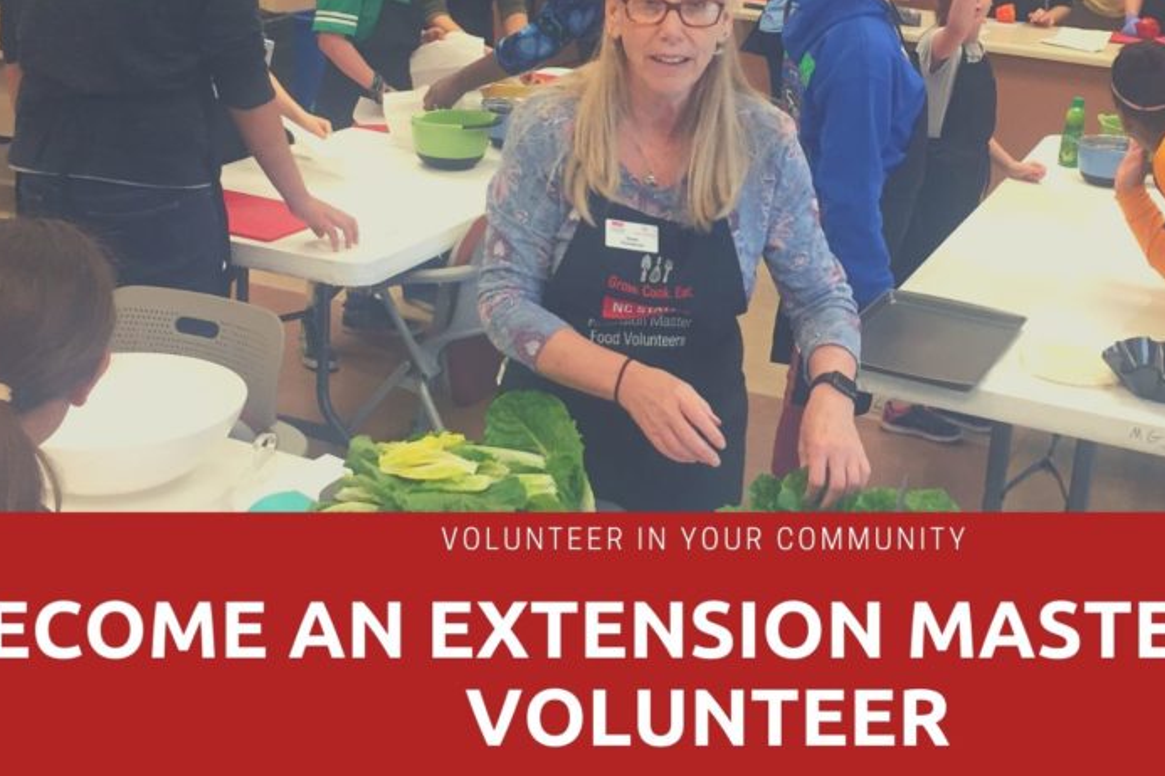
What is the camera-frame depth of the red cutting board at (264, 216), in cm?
306.6
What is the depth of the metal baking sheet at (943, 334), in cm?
261.1
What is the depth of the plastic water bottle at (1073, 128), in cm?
414.1
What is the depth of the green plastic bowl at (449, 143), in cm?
355.5
